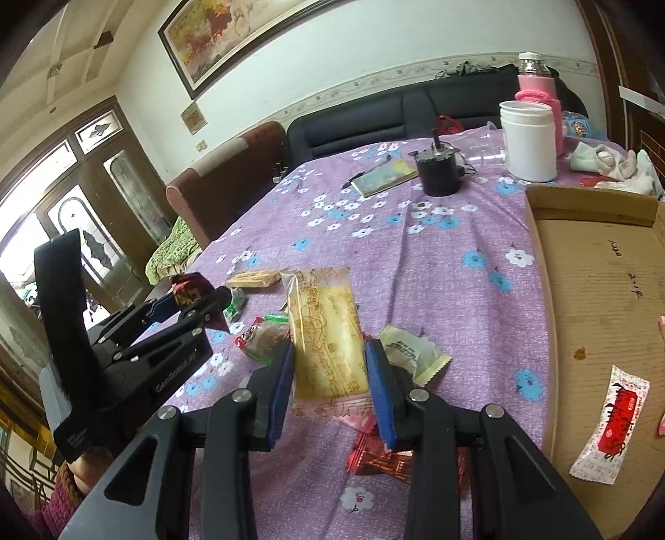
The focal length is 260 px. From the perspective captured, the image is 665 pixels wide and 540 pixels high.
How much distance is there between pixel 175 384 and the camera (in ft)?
0.370

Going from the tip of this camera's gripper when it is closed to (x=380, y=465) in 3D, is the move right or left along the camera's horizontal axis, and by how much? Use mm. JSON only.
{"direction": "right", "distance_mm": 27}

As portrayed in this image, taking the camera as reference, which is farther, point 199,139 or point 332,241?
point 199,139

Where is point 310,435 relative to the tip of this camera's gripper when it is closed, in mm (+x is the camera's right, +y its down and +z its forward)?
(-16, 76, 30)

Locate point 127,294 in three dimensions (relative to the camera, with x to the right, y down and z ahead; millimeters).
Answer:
(-2544, 186, 2467)

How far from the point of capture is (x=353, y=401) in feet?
0.360

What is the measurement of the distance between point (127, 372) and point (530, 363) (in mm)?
247

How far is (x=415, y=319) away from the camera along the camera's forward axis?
197mm

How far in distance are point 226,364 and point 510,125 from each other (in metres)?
0.456

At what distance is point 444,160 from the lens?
11.06 inches

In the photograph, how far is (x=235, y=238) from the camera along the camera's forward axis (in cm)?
46.6

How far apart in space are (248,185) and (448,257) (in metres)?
1.528

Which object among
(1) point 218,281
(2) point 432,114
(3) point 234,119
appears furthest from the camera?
(3) point 234,119

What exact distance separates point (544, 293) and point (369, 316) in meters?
0.150

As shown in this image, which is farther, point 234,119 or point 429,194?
point 234,119

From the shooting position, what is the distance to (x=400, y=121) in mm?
1157

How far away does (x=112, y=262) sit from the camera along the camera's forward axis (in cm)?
226.3

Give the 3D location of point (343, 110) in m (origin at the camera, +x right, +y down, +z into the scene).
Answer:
(0.077, -1.017, 1.297)

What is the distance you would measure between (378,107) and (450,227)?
4.245 feet

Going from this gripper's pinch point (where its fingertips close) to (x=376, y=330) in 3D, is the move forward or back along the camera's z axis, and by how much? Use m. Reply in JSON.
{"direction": "forward", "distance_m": 0.076}

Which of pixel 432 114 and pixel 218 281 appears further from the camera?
pixel 432 114

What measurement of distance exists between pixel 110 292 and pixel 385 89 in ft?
11.367

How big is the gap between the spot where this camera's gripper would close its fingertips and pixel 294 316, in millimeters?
27

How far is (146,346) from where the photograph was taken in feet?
0.400

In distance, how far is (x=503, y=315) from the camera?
0.161m

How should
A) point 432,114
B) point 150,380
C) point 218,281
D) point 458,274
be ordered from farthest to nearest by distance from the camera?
point 432,114 > point 218,281 > point 458,274 > point 150,380

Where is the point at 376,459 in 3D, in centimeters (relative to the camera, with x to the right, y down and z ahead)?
(2.6, 10.3, 11.8)
